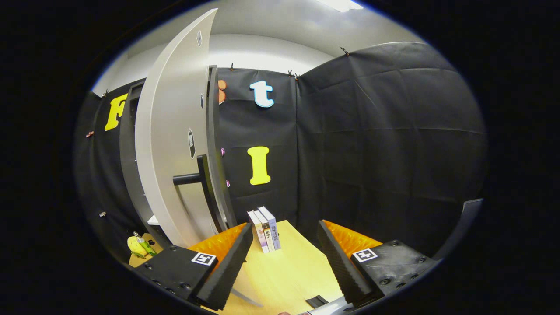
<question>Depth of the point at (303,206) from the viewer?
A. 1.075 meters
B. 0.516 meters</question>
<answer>A</answer>
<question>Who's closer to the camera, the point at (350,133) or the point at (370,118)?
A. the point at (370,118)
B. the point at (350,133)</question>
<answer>A</answer>
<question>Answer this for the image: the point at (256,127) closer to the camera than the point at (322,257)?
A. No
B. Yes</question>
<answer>A</answer>
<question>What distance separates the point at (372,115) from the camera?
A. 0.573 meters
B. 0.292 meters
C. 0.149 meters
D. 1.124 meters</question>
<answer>A</answer>
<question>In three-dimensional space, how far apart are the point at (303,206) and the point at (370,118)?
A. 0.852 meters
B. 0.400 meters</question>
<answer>A</answer>
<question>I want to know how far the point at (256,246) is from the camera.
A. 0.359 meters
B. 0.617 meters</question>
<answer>B</answer>
